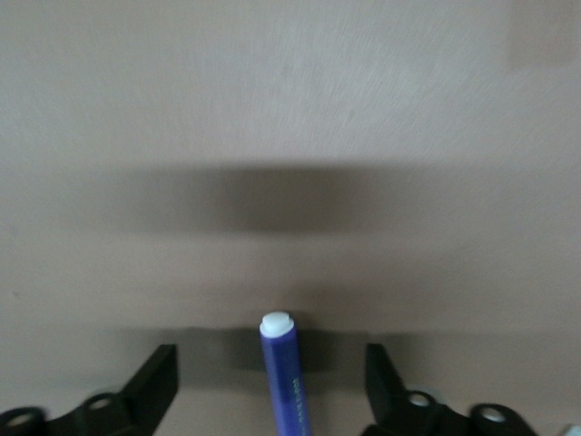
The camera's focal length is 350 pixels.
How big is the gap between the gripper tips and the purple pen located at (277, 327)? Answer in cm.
Approx. 2.3 cm
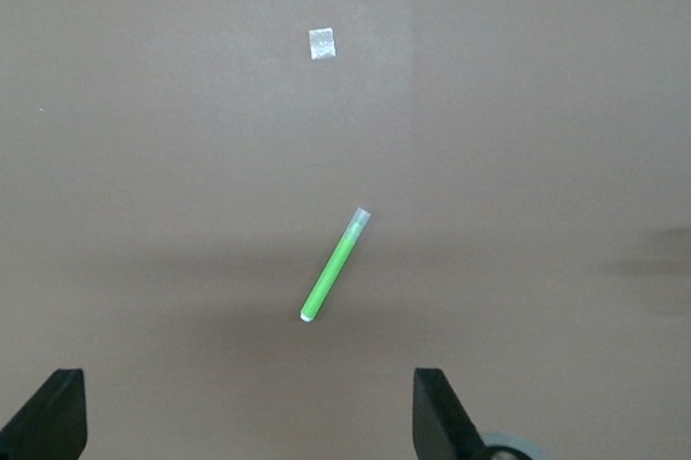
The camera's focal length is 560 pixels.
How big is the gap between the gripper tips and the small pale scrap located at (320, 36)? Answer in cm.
Approx. 44.7 cm
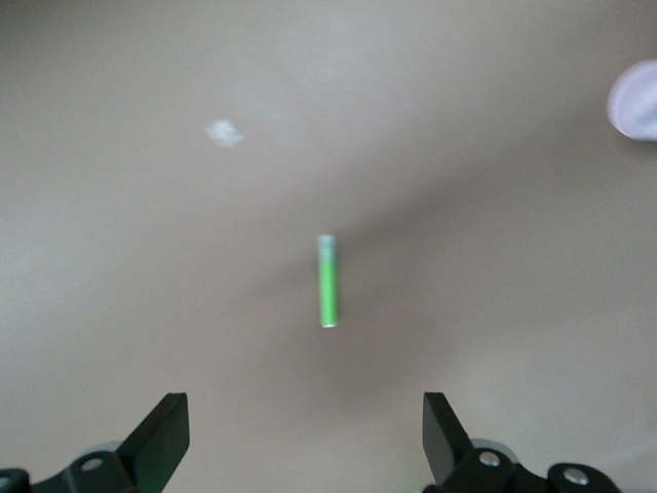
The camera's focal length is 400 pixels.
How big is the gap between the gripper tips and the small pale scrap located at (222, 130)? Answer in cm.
Approx. 39.3 cm
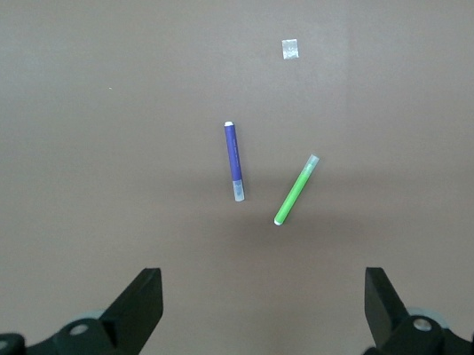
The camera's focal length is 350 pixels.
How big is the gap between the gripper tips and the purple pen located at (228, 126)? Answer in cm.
Approx. 41.0 cm
